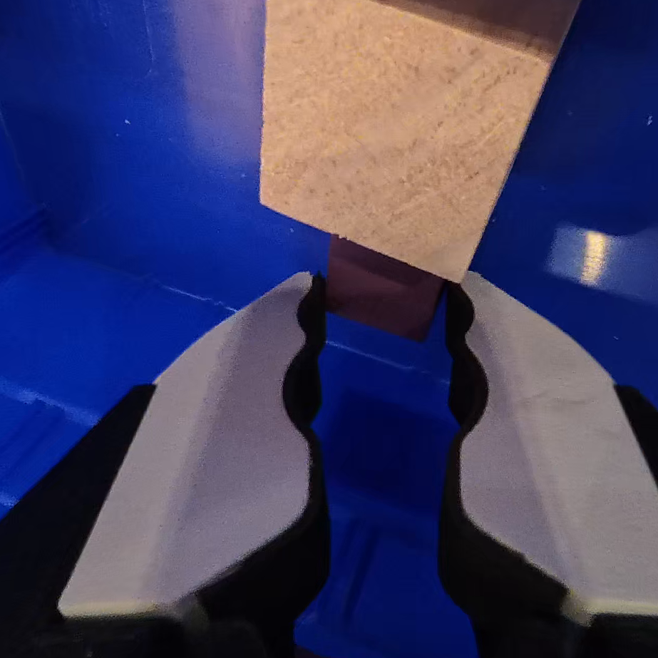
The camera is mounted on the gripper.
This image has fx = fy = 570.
What distance separates the surface at (372, 415) from the camera? Answer: 169 mm
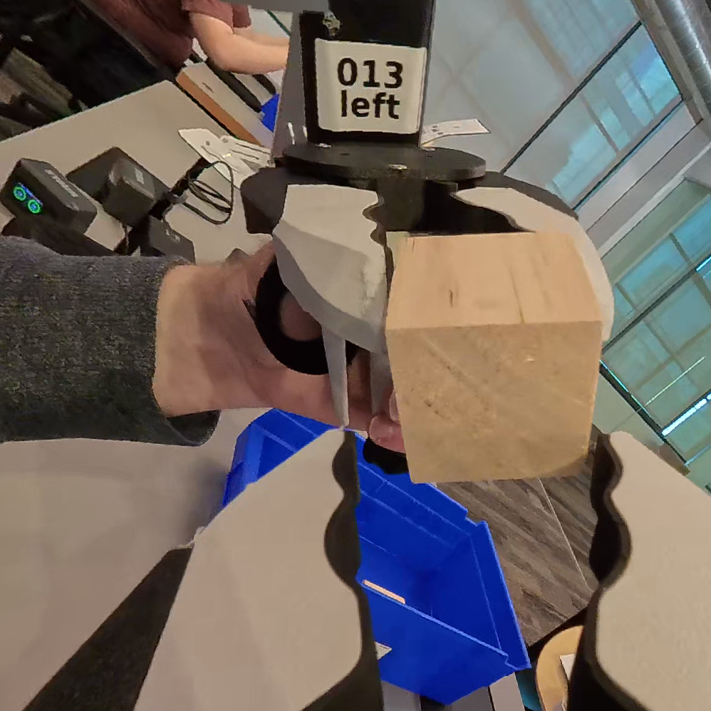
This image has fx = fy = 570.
What distance separates the surface at (276, 499) from the camera? Answer: 103 mm
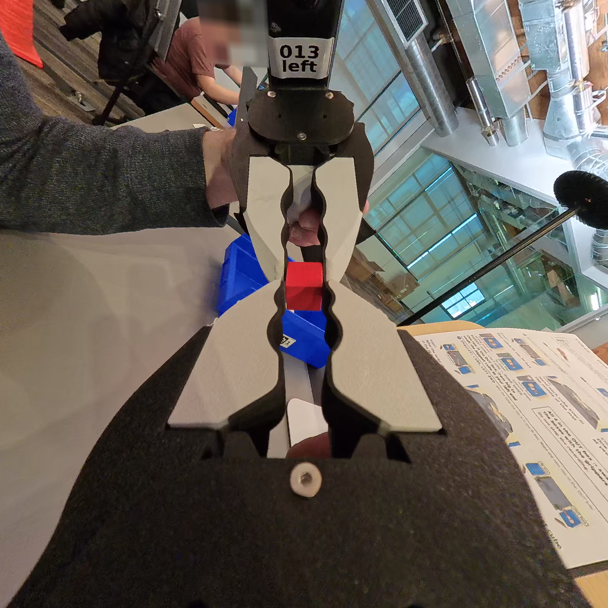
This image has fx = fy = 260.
What distance separates the surface at (403, 403) from the camera? Answer: 68 mm
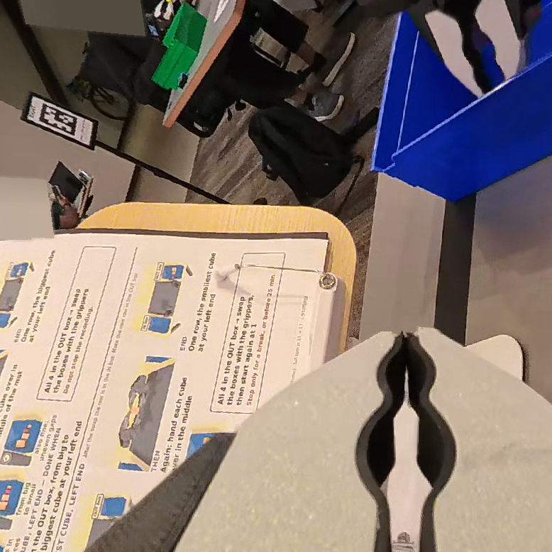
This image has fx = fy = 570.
What distance separates the surface at (504, 206) from the camera? Answer: 536 mm
